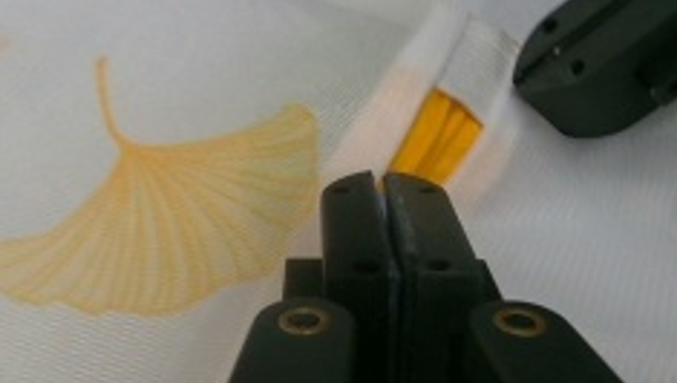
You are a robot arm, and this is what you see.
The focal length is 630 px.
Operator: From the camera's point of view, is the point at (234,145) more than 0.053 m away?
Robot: yes
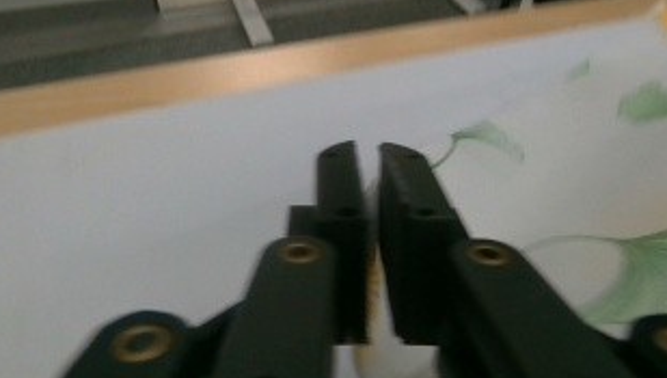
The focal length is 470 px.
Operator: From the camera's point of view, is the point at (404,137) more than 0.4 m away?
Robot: no
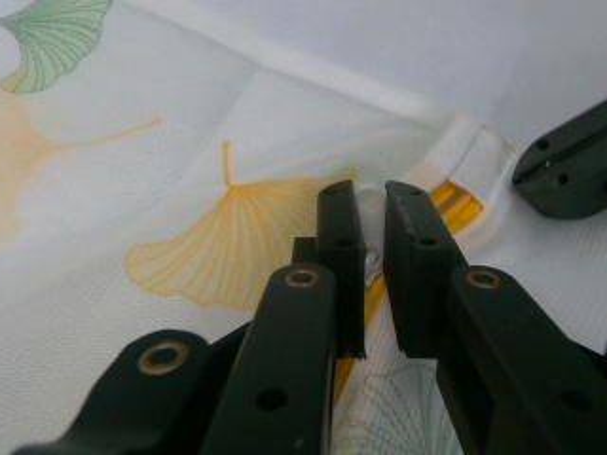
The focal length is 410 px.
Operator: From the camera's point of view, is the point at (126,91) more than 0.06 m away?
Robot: yes
